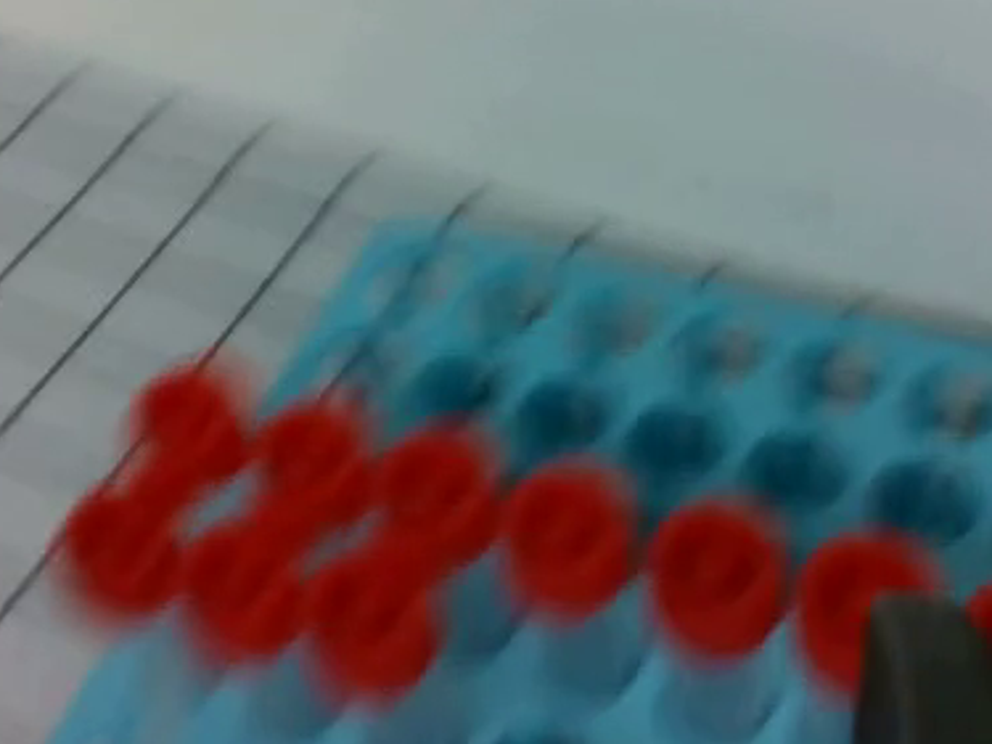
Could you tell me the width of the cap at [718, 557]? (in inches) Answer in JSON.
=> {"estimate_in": 1.2}
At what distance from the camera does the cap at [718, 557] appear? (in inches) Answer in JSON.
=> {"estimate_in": 14.2}
